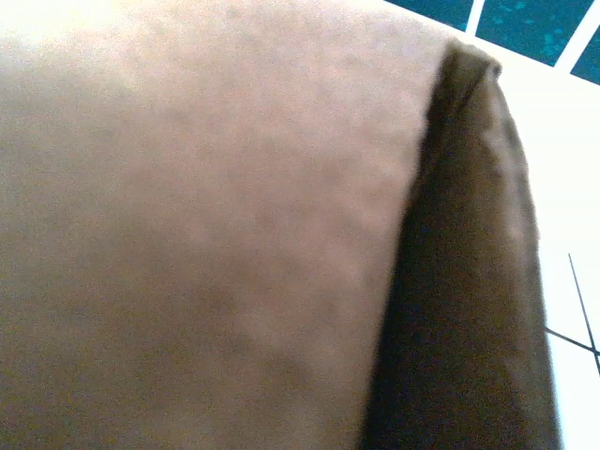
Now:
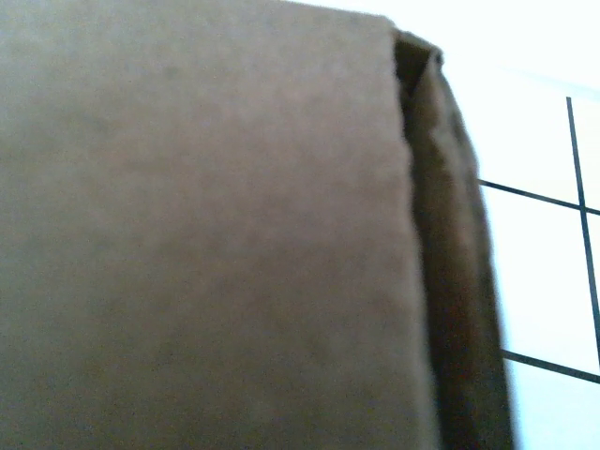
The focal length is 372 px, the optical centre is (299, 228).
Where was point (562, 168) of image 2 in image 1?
[571, 311]
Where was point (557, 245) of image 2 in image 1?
[577, 382]
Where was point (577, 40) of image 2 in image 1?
[572, 209]
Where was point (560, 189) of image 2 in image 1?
[572, 330]
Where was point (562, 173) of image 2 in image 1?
[572, 316]
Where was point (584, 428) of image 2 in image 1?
out of view
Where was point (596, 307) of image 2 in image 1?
out of view
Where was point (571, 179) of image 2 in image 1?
[580, 323]
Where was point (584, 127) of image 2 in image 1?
[584, 279]
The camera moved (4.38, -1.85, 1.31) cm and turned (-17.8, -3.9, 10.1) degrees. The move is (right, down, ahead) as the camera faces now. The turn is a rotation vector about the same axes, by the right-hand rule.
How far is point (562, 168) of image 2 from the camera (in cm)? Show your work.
In image 1: (571, 311)
Lens distortion: small
With the camera's turn undone = (571, 311) rotated by (17.8, 3.9, -10.1) degrees = (612, 142)
Shift in x = 612 - 562 = 50 px
Pixels from centre = 612 - 299 = 313 px
Depth = (focal length · move right - pixels from centre · move ahead) / shift = (372 · 4.38 - 313 · 1.31) / 50 = (1629.36 - 410.03) / 50 = 1219.33 / 50 = 24.4 cm
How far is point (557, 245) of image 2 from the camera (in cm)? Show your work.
In image 1: (577, 382)
Lens distortion: small
With the camera's turn undone = (577, 382) rotated by (17.8, 3.9, -10.1) degrees = (614, 212)
Shift in x = 614 - 557 = 57 px
Pixels from centre = 614 - 299 = 315 px
Depth = (focal length · move right - pixels from centre · move ahead) / shift = (372 · 4.38 - 315 · 1.31) / 57 = (1629.36 - 412.65) / 57 = 1216.71 / 57 = 21.3 cm
